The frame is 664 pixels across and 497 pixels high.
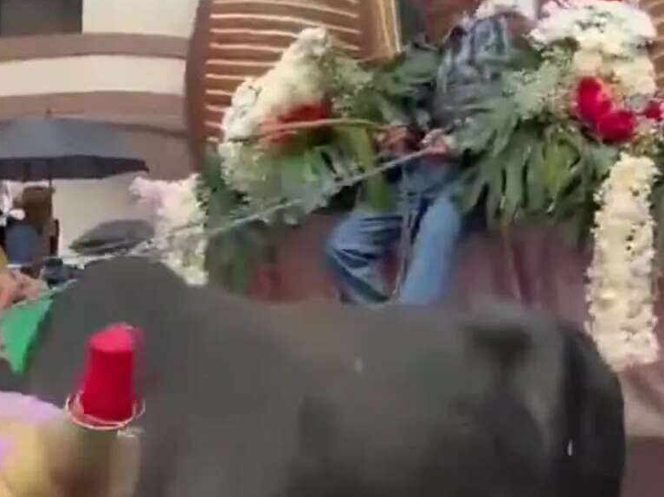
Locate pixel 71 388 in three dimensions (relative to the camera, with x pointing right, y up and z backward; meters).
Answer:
(-0.48, -0.26, -3.22)

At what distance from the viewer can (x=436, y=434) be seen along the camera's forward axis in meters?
3.64

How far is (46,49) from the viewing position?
16.7 meters

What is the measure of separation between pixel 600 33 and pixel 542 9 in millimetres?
825

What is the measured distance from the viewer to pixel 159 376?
3238 millimetres

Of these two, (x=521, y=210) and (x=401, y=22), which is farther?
(x=401, y=22)

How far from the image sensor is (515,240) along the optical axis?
196 inches

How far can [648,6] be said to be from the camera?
5.01 m

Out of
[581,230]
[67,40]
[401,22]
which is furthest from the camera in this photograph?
[67,40]

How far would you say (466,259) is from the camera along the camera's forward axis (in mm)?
5005

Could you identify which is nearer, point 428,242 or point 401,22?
point 428,242

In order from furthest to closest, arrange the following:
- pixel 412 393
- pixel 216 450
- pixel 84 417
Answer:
pixel 412 393 > pixel 216 450 > pixel 84 417

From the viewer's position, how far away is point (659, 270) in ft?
14.9

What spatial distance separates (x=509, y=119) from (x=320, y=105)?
2.44 feet

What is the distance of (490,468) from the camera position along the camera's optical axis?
381cm

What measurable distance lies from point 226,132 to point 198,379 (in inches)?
91.0

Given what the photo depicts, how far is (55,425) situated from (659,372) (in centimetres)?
256

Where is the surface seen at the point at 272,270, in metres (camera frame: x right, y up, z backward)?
(-0.18, -0.07, -5.37)

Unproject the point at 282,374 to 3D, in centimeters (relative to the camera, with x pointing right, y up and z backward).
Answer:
(-9, -24, -335)

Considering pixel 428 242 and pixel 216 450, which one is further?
pixel 428 242

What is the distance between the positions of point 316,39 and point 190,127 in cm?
78

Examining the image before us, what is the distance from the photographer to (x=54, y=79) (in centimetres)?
1668

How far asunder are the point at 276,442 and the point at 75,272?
1.07 metres
